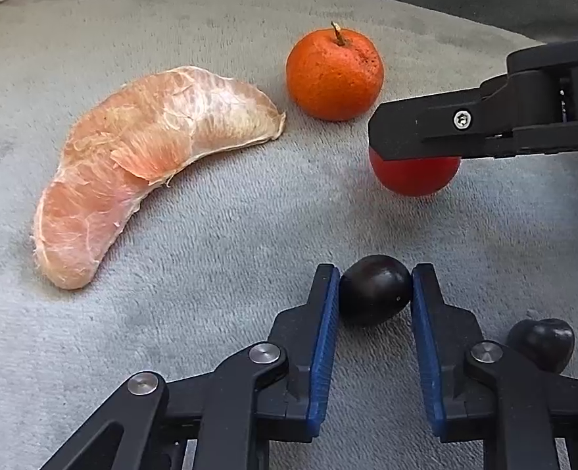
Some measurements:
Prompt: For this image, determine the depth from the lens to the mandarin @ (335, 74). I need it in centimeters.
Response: It's roughly 14.5 cm from the lens.

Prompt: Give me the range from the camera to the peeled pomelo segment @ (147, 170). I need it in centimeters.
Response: Close to 12.8 cm.

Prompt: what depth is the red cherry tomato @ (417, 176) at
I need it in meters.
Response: Close to 0.132 m.

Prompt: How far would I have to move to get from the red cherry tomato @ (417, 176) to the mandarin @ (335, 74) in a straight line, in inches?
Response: Just about 2.0 in.

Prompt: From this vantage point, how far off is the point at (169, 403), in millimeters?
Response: 77 mm.

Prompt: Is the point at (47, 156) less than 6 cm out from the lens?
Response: no

